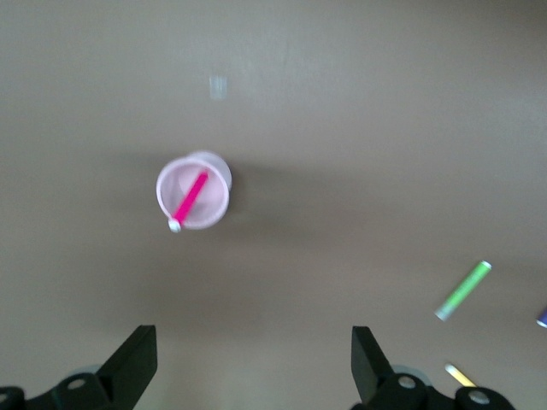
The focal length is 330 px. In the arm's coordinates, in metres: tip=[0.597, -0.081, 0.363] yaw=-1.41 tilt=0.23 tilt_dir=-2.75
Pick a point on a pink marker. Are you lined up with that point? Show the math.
Pink marker: at (177, 219)
Going straight down, the gripper lands at: (256, 174)
Offset right in the picture ≈ -0.101 m
Offset up in the picture ≈ -0.031 m
Picture right, in the arm's axes = (cos(yaw), sin(yaw)) = (cos(-1.41), sin(-1.41)) = (0.160, -0.987)
Picture up, in the arm's axes = (-sin(yaw), cos(yaw)) = (0.987, 0.160)
Move = offset right * picture right + offset up * picture up = -0.101 * (0.160, -0.987) + (-0.031) * (0.987, 0.160) = (-0.047, 0.095) m
New position = tip + move = (0.597, -0.081) + (-0.047, 0.095) = (0.550, 0.014) m
Length of the move = sqrt((-0.047)^2 + 0.095^2) = 0.106 m
Lined up (within 0.02 m)? 0.106 >= 0.02, so no
